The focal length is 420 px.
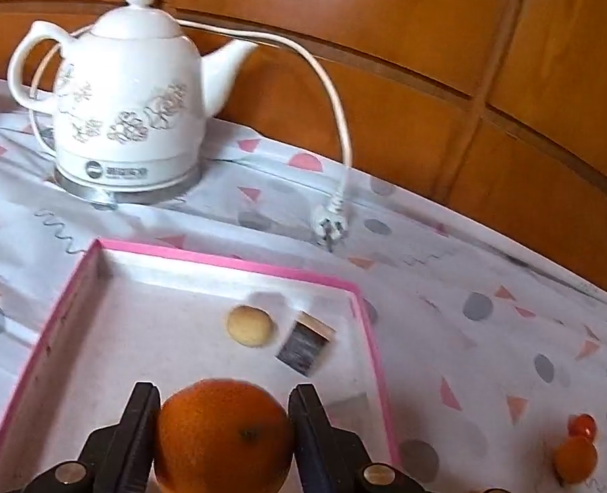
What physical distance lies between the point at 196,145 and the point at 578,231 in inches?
19.34

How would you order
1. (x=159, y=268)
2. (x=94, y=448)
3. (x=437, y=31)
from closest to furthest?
1. (x=94, y=448)
2. (x=159, y=268)
3. (x=437, y=31)

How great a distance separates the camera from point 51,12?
0.418 m

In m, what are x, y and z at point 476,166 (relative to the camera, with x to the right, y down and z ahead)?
(0.211, -0.098, 0.466)

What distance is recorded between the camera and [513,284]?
44.4 cm

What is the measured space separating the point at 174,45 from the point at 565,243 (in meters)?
0.520

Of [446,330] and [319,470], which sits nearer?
[319,470]

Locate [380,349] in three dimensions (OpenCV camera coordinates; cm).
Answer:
(5.6, 7.1, 28.4)

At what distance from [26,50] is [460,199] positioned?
1.642ft

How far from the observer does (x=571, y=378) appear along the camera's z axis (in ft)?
1.152

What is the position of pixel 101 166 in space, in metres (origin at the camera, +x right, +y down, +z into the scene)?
(-0.169, -0.072, 0.322)

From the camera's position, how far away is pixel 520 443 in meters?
0.262

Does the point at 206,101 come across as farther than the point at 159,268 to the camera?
Yes

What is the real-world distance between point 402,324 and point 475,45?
31.2 cm

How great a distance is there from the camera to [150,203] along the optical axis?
361mm

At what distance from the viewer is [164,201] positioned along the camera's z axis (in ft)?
1.204

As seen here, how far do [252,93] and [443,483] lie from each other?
16.69 inches

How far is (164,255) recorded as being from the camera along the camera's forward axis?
0.262 m

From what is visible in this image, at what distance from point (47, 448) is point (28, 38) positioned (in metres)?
0.343

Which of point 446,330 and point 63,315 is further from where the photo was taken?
point 446,330

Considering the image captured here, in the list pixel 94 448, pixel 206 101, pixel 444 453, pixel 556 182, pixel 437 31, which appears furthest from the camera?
pixel 556 182

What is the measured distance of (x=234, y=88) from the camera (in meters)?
0.455

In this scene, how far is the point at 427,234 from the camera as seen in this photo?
454mm
